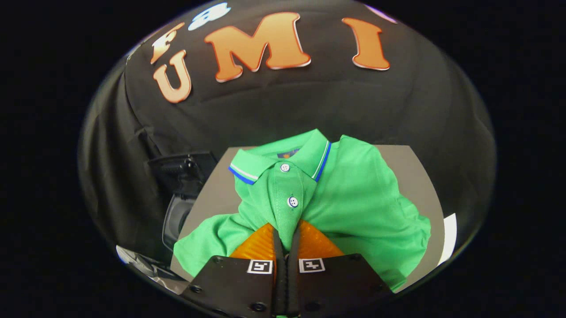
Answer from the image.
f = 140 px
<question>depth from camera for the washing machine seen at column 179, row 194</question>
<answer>0.530 meters</answer>
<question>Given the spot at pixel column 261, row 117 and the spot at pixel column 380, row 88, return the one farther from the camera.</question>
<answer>the spot at pixel column 261, row 117</answer>
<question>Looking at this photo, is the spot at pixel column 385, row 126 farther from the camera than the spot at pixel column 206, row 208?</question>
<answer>yep</answer>
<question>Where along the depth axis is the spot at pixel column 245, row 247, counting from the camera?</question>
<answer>0.091 meters</answer>
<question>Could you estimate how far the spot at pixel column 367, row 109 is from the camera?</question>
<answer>0.494 meters</answer>
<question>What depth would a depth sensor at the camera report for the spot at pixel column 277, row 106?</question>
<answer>0.565 meters</answer>
